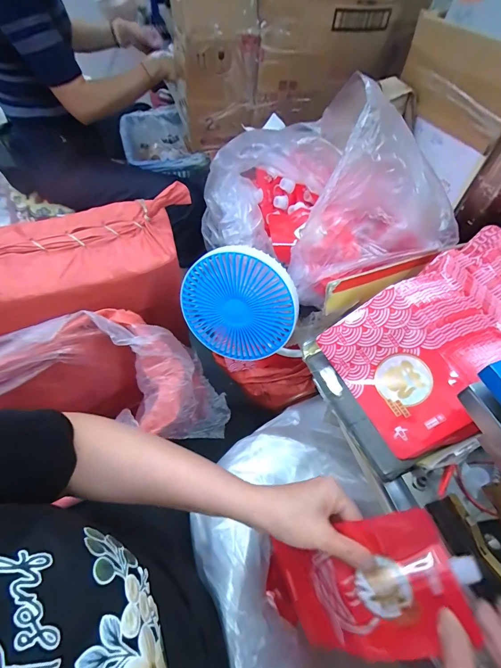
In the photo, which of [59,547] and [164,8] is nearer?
[59,547]

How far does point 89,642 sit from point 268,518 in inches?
6.50

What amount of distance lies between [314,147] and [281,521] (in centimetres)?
49.4

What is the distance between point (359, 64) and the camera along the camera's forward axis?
699 millimetres

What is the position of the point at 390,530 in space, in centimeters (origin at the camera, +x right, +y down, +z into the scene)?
(13.2, 18.5, 30.9)

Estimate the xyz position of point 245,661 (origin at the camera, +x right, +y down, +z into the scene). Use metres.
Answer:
(-0.006, 0.359, 0.361)

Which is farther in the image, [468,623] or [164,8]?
[164,8]

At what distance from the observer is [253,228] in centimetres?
54.5

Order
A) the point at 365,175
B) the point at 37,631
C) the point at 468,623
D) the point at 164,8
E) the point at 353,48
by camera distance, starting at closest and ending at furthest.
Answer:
the point at 37,631, the point at 468,623, the point at 365,175, the point at 353,48, the point at 164,8

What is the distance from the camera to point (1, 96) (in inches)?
30.61

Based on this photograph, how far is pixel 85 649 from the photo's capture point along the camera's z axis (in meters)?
0.180

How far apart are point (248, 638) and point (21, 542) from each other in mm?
320

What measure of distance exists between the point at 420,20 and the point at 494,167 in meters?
0.299

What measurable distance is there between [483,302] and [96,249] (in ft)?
1.891

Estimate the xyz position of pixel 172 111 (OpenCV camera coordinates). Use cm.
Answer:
(-31.1, -88.4, 130.7)

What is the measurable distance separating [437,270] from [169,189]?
434 millimetres

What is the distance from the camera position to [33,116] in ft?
2.725

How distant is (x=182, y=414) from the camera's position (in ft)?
1.803

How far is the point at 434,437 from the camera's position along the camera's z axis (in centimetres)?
37.2

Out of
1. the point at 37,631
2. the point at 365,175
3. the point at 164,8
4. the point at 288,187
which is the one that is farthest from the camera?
the point at 164,8

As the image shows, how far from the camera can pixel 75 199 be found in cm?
102.8

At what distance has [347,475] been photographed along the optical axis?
49.1 centimetres

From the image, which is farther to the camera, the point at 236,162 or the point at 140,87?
the point at 140,87
